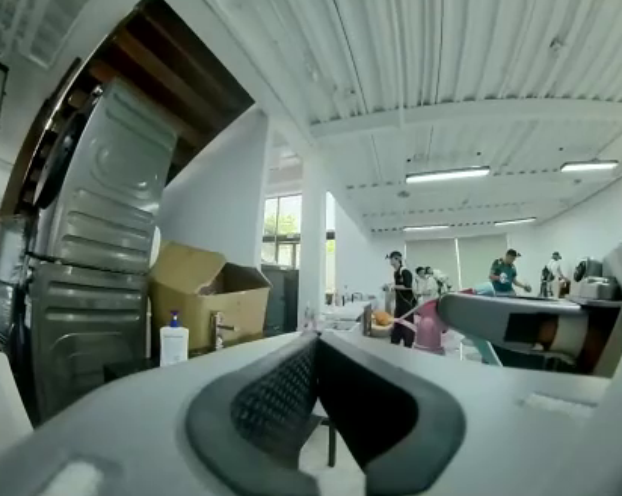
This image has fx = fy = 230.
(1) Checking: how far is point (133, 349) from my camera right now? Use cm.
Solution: 86.7 centimetres
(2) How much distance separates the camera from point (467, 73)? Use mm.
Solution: 1414 millimetres
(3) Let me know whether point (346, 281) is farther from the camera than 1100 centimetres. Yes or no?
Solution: no
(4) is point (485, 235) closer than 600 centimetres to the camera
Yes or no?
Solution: yes
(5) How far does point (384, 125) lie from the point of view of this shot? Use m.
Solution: 2.037 metres
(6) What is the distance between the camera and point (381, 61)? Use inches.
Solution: 57.3 inches
